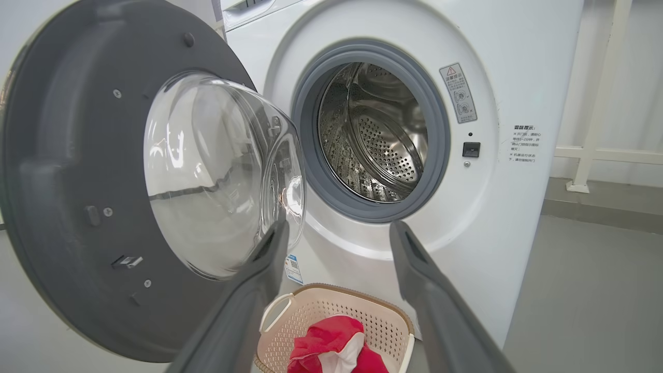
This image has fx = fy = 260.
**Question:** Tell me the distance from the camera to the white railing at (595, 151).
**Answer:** roughly 81.3 cm

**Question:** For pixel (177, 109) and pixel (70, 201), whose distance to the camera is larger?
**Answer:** pixel (177, 109)

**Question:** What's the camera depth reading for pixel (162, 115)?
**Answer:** roughly 24.7 cm

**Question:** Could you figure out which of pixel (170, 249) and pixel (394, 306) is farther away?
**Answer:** pixel (394, 306)

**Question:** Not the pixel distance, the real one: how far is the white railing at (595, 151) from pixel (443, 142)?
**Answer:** roughly 85.7 cm

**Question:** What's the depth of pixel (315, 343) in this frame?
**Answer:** roughly 40.7 cm

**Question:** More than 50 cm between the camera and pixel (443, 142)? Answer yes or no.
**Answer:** no

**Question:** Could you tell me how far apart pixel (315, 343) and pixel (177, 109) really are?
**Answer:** roughly 39.1 cm

